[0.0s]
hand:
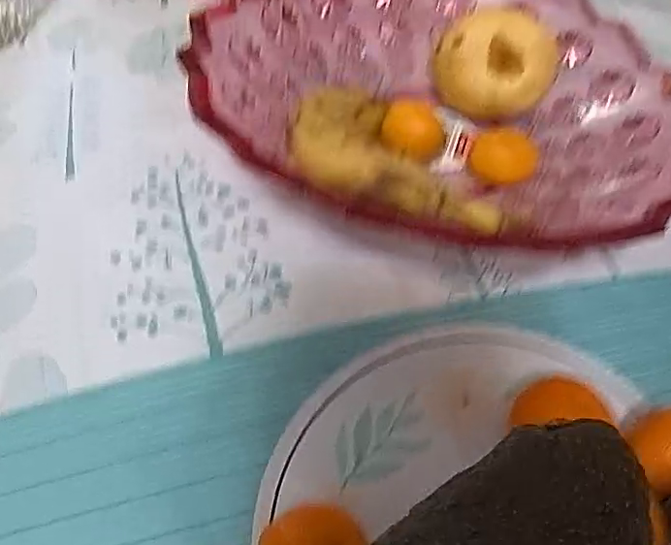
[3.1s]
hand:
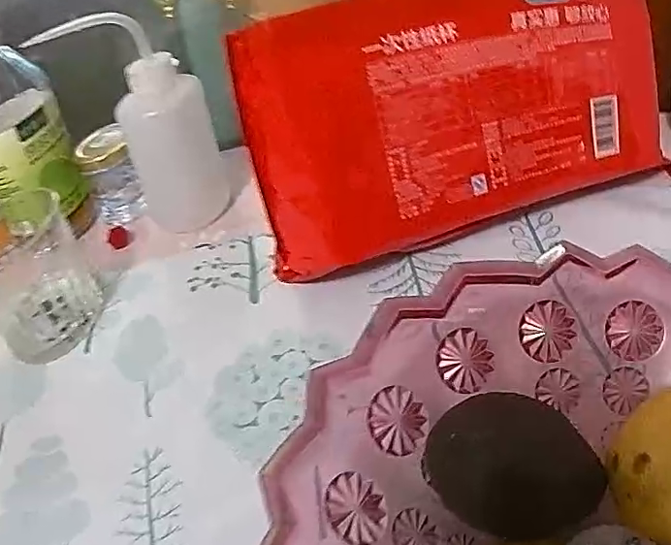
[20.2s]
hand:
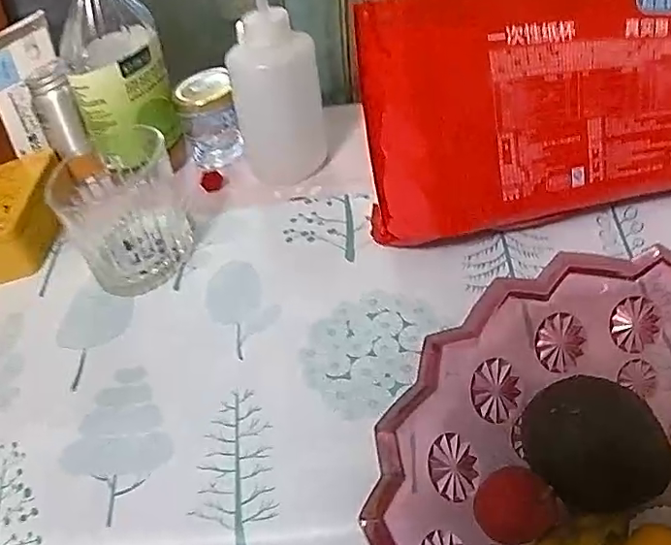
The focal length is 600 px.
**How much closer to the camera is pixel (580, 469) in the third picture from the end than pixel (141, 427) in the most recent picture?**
8.7 in

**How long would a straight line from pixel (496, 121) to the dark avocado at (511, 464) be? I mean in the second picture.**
about 8.4 in

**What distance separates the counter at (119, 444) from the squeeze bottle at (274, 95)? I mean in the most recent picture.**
about 9.5 in

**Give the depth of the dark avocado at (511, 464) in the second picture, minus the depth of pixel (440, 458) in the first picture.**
-1.2 in

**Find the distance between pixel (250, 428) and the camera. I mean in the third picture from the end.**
about 9.3 in

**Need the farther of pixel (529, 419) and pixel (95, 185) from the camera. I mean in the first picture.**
pixel (95, 185)

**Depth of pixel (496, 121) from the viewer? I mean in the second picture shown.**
about 13.3 in

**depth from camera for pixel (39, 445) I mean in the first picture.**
about 8.9 in

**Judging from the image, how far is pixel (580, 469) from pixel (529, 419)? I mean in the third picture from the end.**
about 4.6 in

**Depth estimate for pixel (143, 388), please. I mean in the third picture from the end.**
about 9.6 in

